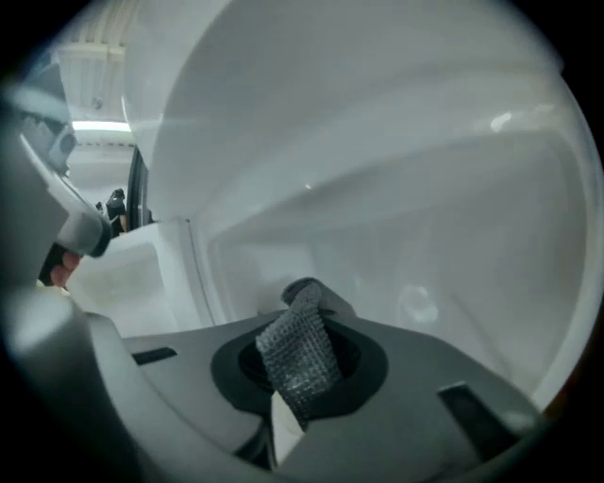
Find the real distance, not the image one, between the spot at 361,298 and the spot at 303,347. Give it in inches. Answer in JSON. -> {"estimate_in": 6.5}
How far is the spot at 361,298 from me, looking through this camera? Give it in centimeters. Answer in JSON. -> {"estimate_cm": 20.3}
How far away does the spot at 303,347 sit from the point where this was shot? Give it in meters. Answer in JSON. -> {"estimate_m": 0.069}
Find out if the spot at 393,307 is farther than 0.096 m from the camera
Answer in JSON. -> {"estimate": true}
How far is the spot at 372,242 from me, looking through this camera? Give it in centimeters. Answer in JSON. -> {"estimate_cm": 19.7}
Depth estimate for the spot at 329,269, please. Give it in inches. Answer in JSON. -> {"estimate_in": 8.7}
